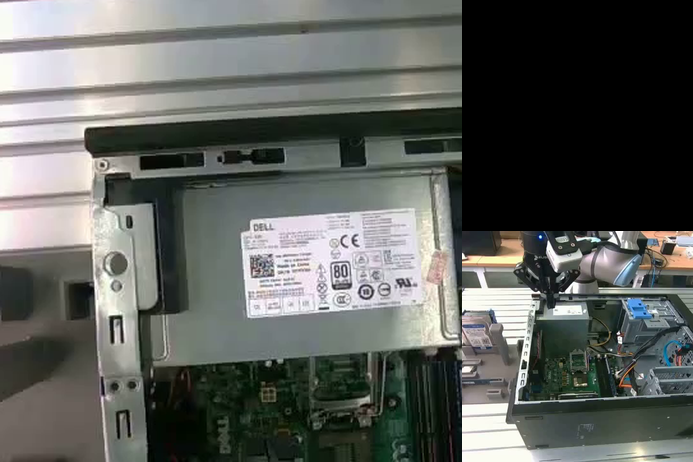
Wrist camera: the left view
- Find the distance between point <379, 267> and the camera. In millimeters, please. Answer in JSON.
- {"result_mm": 220}
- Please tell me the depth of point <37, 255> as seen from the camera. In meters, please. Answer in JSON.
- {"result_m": 0.372}
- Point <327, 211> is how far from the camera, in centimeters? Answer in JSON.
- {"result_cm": 22.2}
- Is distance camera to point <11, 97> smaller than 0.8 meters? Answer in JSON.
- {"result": true}
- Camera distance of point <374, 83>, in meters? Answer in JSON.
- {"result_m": 0.396}
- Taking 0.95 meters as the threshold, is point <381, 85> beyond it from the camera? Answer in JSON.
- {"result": false}
